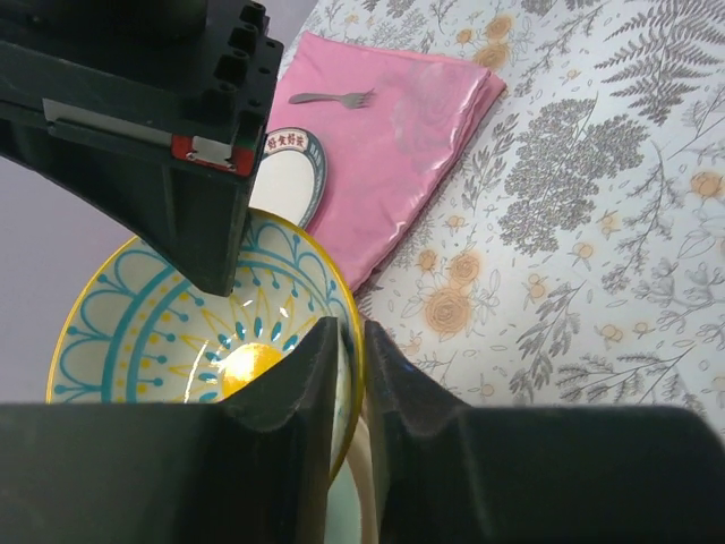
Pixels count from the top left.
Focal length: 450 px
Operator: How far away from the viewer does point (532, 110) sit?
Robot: That's 41.9 cm.
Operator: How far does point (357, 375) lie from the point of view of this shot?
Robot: It's roughly 13.4 cm from the lens.
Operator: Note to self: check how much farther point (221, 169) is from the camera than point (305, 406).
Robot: Close to 3.8 cm.
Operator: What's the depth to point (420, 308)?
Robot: About 40.9 cm from the camera.
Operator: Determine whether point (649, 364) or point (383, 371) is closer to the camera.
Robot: Pretty sure it's point (383, 371).
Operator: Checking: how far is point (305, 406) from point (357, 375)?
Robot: Roughly 5.8 cm in a straight line.
